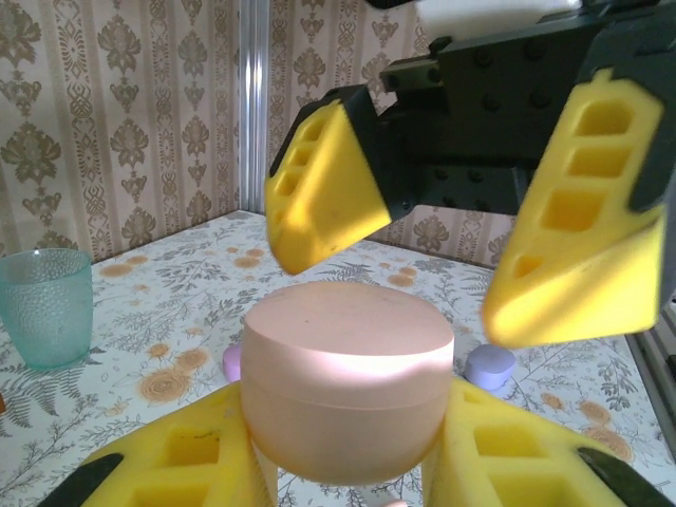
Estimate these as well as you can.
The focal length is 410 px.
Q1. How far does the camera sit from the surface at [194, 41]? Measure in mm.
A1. 684mm

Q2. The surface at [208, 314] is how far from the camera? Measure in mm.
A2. 496mm

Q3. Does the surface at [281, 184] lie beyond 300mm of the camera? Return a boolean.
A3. false

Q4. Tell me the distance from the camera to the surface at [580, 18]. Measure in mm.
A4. 117mm

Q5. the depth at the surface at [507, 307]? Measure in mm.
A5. 84mm

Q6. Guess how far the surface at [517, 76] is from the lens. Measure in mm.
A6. 126mm

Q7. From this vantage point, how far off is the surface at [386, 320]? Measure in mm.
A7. 75mm

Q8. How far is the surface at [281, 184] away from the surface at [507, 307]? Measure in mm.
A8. 98mm

